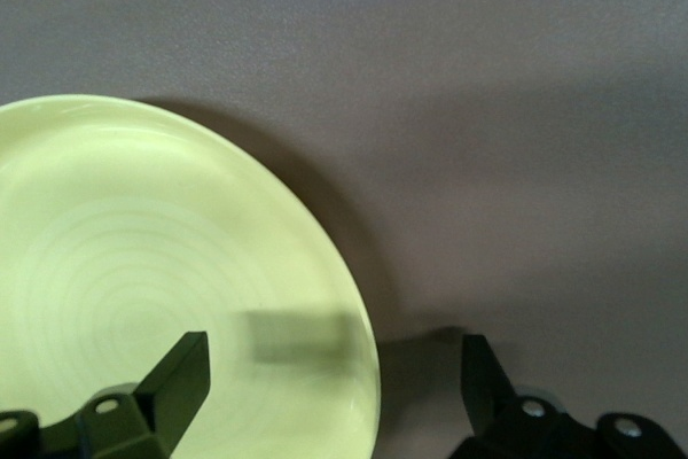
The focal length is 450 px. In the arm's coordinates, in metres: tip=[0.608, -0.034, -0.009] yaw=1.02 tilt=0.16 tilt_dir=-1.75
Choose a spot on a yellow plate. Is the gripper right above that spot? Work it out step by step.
Yellow plate: pixel (146, 232)
Going straight down, the gripper lands at: (340, 347)
Error right in the picture ~ -0.066 m
Error up in the picture ~ 0.045 m
Picture right, in the arm's axes = (cos(yaw), sin(yaw)) = (cos(1.02), sin(1.02)) = (0.523, 0.852)
Picture up, in the arm's axes = (-sin(yaw), cos(yaw)) = (-0.852, 0.523)
Move = error right * picture right + error up * picture up = -0.066 * (0.523, 0.852) + 0.045 * (-0.852, 0.523) = (-0.073, -0.033) m
Goal = tip + move = (0.608, -0.034) + (-0.073, -0.033) = (0.535, -0.067) m
Length of the move = sqrt((-0.073)**2 + (-0.033)**2) = 0.080 m
Lined up (within 0.02 m)? 0.080 >= 0.02, so no
